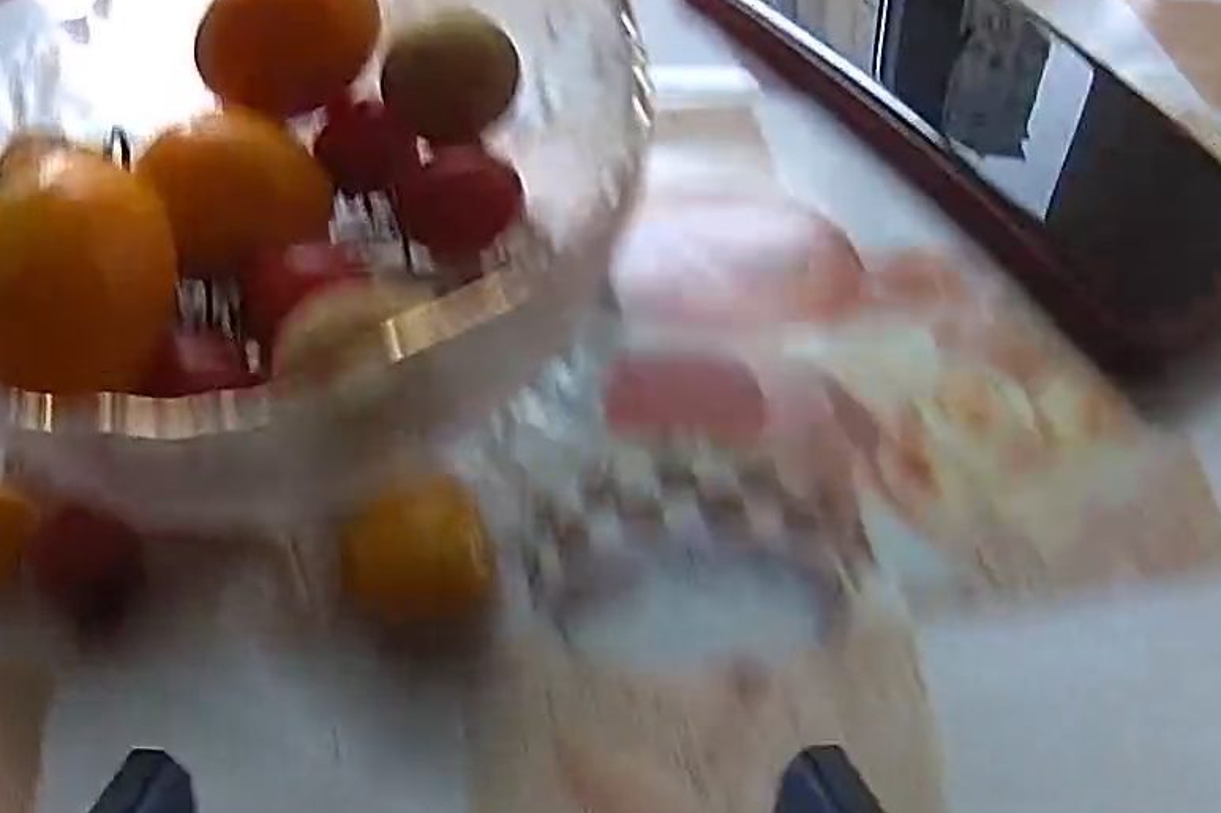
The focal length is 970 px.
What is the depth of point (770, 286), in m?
0.17
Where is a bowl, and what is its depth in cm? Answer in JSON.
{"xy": [97, 439], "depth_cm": 10.7}
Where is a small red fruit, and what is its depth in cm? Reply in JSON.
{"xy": [457, 204], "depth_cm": 15.9}
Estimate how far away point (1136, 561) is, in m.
0.13
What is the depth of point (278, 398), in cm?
10.6
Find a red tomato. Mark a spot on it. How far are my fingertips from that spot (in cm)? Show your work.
Where the fingertips would meet: at (488, 784), depth: about 12.9 cm
Red tomato: at (289, 275), depth: about 14.6 cm
Forward = object depth - fingertip depth = 14.6 - 12.9 = 1.7 cm
Right of the fingertips: about -3.1 cm
Down from the fingertips: about -7.4 cm
Straight-line distance = sqrt(forward^2 + right^2 + down^2) = sqrt(1.7^2 + (-3.1)^2 + (-7.4)^2) = 8.2 cm
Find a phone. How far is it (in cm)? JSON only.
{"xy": [1123, 224], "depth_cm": 15.5}
